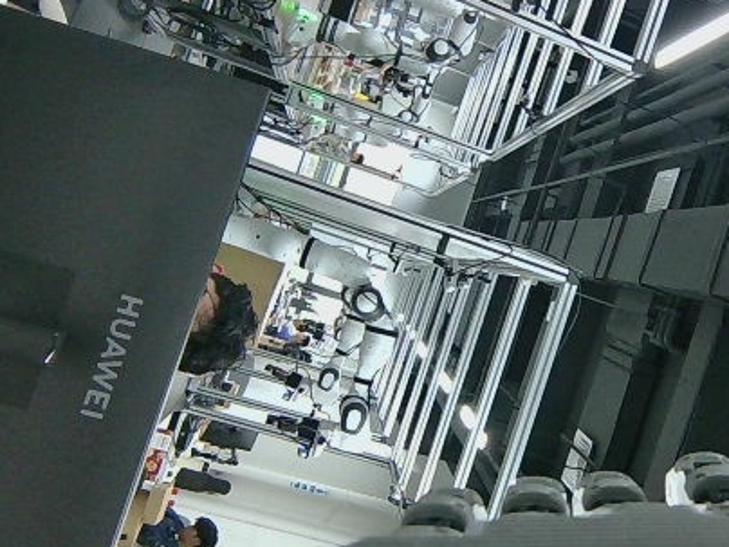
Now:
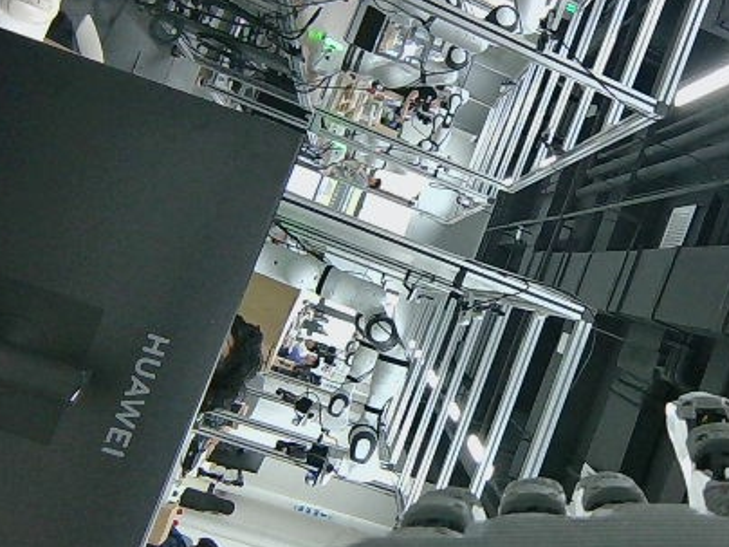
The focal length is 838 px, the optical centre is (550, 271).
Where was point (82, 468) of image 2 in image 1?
[61, 431]
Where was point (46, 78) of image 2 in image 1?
[3, 38]
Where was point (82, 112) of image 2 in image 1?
[42, 72]
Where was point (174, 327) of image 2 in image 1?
[147, 288]
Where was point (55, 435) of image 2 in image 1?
[32, 400]
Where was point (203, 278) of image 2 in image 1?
[174, 237]
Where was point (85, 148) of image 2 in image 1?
[48, 109]
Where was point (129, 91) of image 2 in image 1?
[89, 49]
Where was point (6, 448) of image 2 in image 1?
out of view
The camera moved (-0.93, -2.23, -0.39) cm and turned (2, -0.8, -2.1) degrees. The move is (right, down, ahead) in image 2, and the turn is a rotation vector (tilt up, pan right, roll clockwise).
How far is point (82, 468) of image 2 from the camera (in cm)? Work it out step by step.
In image 1: (61, 431)
Lens distortion: small
With the camera's turn undone = (61, 431) rotated by (-2, 0.8, 2.1) degrees = (67, 442)
Disparity in y = 442 − 468 = -26 px
Pixels from centre = 442 − 271 = 171 px
Depth = (focal length × move down − pixels from centre × move ahead) ÷ disparity = (838 × (-2.23) − 171 × (-0.39)) ÷ (-26) = (-1868.74 − (-66.69)) ÷ (-26) = -1802.05 ÷ (-26) = 69.3 cm
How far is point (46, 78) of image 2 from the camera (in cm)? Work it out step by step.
In image 1: (3, 38)
Lens distortion: small
With the camera's turn undone = (3, 38) rotated by (-2, 0.8, 2.1) degrees = (33, 52)
Disparity in y = 52 − 78 = -26 px
Pixels from centre = 52 − 271 = -219 px
Depth = (focal length × move down − pixels from centre × move ahead) ÷ disparity = (838 × (-2.23) − (-219) × (-0.39)) ÷ (-26) = (-1868.74 − 85.41) ÷ (-26) = -1954.15 ÷ (-26) = 75.2 cm
